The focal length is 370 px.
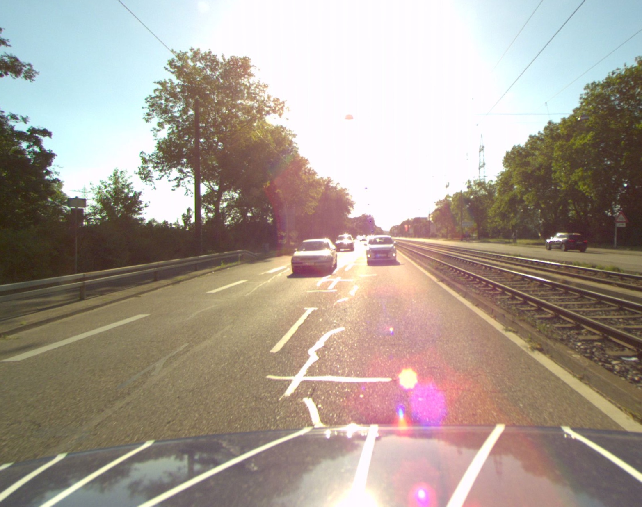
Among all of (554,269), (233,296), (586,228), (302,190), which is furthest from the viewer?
(302,190)

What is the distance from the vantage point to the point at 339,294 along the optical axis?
10722 millimetres

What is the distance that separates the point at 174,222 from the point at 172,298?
20.0m

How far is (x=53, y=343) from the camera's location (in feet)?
23.2

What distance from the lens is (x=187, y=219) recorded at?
29.2 meters

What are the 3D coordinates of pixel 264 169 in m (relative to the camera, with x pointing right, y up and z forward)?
(-5.00, 8.03, 36.49)

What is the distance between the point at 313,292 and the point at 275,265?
11376 millimetres

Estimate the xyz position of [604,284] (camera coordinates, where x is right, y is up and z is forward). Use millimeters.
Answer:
(8920, -994, 10564)

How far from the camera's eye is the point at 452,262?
2026 centimetres

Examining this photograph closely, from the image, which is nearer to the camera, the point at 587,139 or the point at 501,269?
the point at 501,269

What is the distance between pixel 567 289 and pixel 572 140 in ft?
144

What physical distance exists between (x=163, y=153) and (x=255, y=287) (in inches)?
824

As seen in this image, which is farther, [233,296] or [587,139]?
[587,139]

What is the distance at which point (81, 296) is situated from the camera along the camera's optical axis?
10.2 metres

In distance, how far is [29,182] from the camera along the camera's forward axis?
17.7m

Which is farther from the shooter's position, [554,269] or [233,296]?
[554,269]

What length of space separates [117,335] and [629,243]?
4338 cm

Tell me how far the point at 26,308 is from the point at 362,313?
25.9 ft

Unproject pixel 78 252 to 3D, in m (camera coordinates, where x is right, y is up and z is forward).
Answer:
(-8.89, 0.09, 15.63)

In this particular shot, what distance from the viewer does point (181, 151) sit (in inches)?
1131

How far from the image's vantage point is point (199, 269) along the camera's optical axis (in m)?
20.3

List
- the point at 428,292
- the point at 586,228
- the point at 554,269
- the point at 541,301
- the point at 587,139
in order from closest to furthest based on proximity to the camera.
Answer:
1. the point at 541,301
2. the point at 428,292
3. the point at 554,269
4. the point at 587,139
5. the point at 586,228

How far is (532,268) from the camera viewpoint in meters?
16.2
